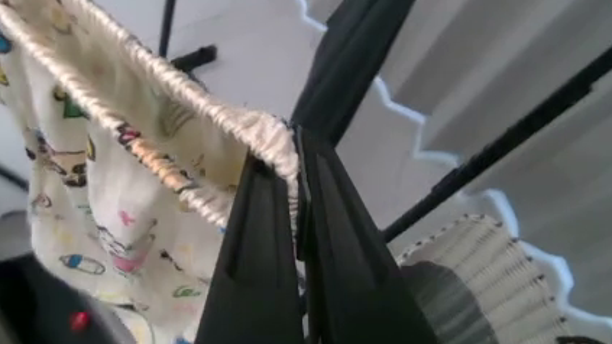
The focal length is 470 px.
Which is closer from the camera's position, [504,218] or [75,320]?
[75,320]

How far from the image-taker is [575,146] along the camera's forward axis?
1233 mm

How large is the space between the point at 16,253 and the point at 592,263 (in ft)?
4.576

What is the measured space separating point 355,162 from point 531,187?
1.588ft

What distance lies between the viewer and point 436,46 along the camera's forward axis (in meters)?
1.363

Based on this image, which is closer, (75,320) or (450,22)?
(75,320)

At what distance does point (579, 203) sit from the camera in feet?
4.243

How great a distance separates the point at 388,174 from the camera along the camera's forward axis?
1.407 meters

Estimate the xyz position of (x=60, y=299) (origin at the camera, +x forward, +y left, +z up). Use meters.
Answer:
(0.693, 0.383, -0.200)

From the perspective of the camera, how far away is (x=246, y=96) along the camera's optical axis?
1.360 meters

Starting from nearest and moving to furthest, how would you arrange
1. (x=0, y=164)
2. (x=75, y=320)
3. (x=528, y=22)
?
(x=75, y=320), (x=0, y=164), (x=528, y=22)

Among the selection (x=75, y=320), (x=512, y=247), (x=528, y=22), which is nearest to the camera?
(x=75, y=320)

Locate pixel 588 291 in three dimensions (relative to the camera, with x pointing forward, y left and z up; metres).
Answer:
(1.385, -0.761, -0.324)

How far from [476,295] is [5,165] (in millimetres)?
1029

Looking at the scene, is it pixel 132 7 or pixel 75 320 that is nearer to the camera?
pixel 75 320

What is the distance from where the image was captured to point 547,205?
4.470 feet

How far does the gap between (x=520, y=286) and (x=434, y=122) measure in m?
0.736

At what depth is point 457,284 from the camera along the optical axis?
0.936 meters

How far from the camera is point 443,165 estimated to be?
1.496 m

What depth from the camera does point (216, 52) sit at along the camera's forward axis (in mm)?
1382

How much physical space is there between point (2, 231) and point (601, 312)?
1.487 m

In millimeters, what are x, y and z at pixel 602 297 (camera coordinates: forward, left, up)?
(1364, -786, -333)

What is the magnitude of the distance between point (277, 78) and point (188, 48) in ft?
0.926
